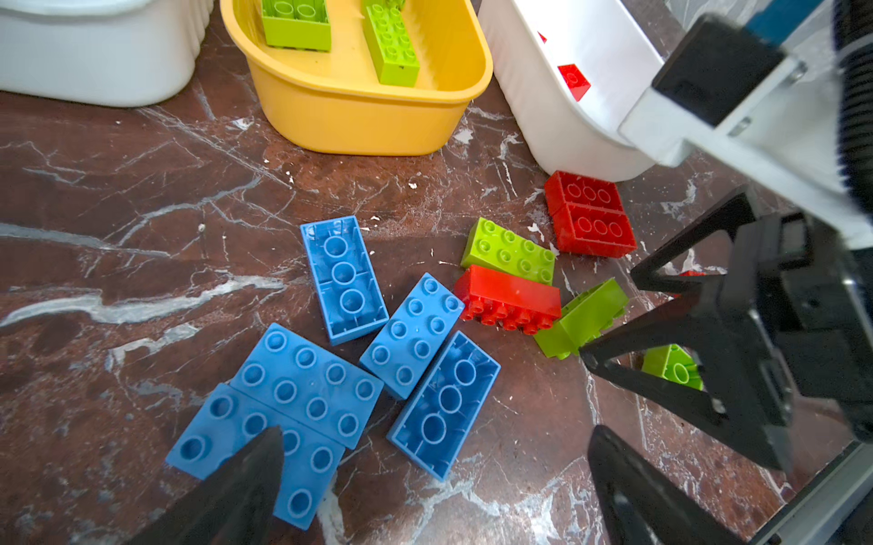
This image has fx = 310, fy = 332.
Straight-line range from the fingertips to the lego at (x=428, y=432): 0.068m.
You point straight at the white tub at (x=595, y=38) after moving 0.194m to the right and 0.155m up.
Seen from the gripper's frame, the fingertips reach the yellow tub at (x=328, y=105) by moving 0.059m to the left, 0.088m up and 0.138m forward.
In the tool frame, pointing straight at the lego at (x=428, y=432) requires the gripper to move down.
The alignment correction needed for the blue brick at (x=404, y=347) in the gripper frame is 0.015m to the left and 0.023m down.
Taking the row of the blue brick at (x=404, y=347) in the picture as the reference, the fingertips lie below it.
